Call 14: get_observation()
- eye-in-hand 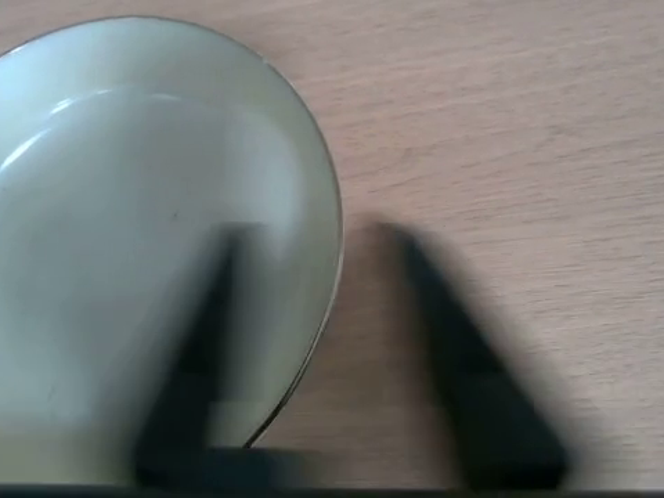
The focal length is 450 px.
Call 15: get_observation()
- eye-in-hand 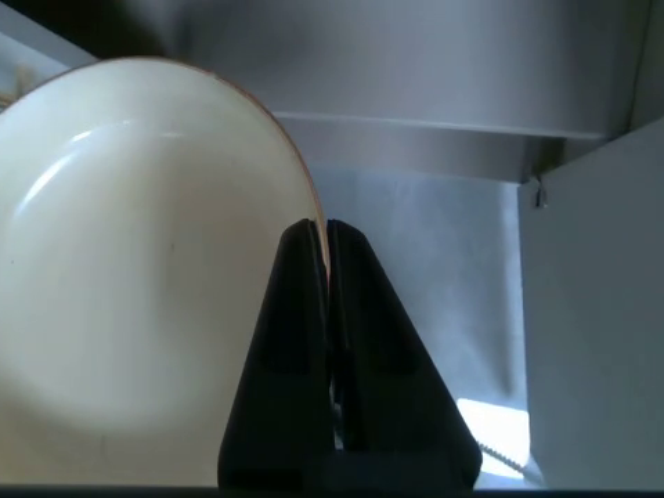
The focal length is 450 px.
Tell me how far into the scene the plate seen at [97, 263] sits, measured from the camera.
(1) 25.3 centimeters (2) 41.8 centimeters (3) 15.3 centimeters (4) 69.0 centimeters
3

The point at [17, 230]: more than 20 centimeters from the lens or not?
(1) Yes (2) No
2

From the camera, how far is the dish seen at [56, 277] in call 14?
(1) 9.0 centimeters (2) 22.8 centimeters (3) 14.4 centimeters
3

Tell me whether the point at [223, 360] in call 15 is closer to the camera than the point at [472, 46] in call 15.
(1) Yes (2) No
1

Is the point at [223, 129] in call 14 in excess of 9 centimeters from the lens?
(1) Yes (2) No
1

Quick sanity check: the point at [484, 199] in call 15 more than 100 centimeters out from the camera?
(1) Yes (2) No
2

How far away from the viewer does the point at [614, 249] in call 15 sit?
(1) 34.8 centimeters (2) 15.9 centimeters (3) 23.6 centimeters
1

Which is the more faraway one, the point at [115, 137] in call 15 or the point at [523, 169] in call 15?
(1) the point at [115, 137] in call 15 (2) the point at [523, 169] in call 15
2

